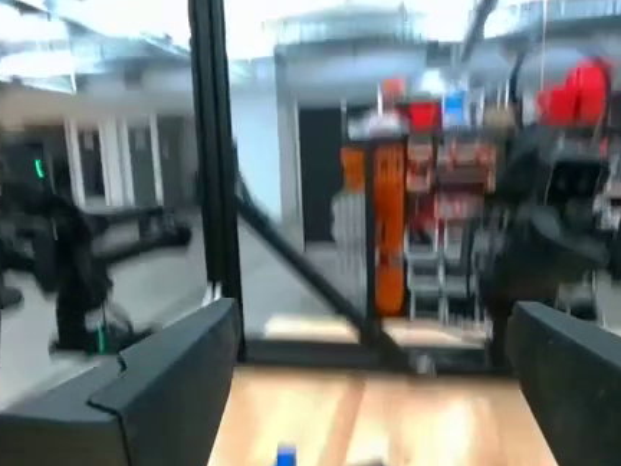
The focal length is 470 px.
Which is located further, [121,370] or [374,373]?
[374,373]

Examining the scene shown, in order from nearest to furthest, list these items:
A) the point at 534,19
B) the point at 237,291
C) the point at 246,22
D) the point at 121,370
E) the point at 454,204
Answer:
the point at 121,370 < the point at 237,291 < the point at 454,204 < the point at 534,19 < the point at 246,22

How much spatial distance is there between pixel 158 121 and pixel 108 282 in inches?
174.63

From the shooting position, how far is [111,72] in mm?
4657

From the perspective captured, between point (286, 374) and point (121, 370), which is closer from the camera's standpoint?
point (121, 370)

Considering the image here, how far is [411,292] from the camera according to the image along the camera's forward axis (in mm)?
2298

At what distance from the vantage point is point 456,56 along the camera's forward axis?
13.261ft

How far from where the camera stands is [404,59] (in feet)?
13.475

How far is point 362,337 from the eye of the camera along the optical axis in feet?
1.897

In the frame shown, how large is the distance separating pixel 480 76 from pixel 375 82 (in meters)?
0.916

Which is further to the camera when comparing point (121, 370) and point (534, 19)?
point (534, 19)

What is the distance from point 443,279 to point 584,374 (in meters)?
2.189

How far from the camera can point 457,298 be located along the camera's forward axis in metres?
2.146

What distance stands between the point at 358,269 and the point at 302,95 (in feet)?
7.390

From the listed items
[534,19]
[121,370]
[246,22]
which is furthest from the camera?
[246,22]

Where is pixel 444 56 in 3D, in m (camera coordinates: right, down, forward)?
(1.182, -1.545, 4.057)

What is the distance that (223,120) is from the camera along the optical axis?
1.877ft

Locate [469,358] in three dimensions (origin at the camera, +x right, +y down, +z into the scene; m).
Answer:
(0.195, 0.154, 0.561)

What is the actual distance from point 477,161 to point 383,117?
1.882ft

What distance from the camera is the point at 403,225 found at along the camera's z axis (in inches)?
95.16

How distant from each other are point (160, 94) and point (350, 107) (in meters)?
1.948

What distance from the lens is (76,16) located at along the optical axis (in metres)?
4.358

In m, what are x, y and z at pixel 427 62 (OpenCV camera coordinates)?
(1.035, -1.500, 4.081)
